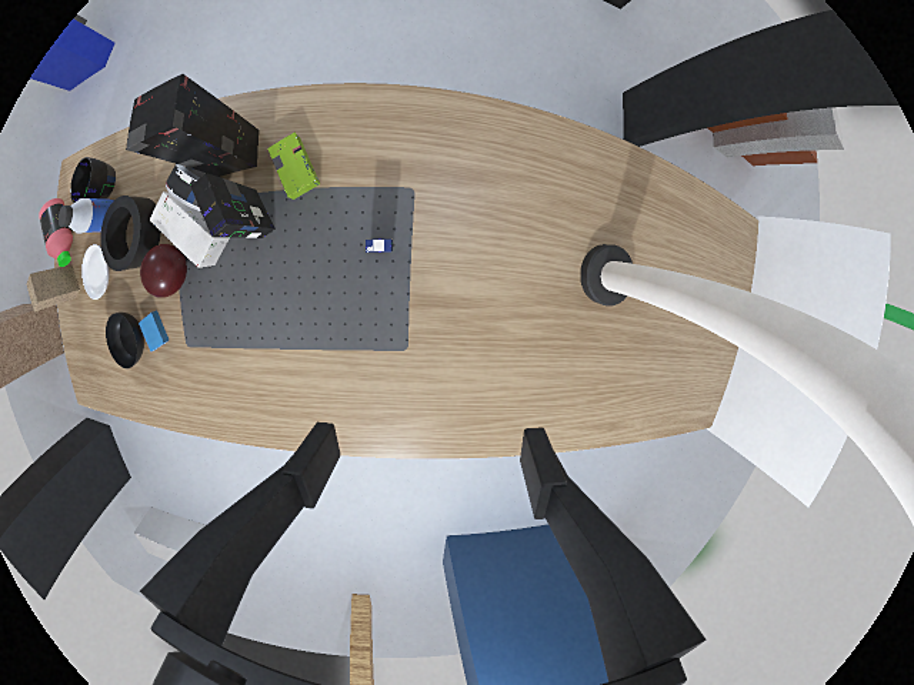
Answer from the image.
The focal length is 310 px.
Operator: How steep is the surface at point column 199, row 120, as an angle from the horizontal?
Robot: approx. 90 degrees
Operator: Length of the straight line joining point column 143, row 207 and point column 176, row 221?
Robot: approx. 86 millimeters
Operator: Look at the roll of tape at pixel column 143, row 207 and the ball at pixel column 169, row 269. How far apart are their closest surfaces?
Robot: approx. 22 millimeters
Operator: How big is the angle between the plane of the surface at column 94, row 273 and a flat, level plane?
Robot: approx. 1 degree
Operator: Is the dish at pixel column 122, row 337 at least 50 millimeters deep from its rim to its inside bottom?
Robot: no
